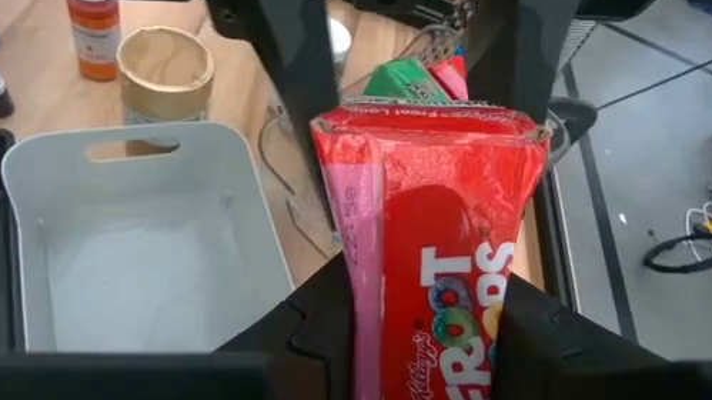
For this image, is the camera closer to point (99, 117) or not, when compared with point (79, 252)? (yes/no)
no

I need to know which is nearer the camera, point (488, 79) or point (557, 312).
point (557, 312)

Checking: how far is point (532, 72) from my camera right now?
about 11.0 cm

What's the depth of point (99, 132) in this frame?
about 29.3 cm

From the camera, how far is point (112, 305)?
about 31.4 cm

